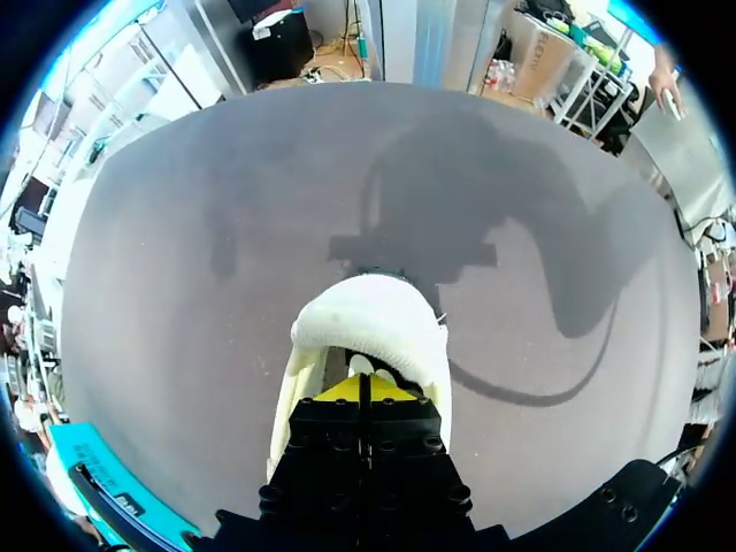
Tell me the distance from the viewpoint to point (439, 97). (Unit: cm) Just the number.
22.6
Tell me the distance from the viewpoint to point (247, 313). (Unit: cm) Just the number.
18.7
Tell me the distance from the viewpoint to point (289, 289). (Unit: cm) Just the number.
18.9
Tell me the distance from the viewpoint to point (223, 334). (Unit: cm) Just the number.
18.5
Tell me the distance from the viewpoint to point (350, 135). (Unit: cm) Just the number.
21.8
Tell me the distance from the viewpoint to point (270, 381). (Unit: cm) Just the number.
17.4
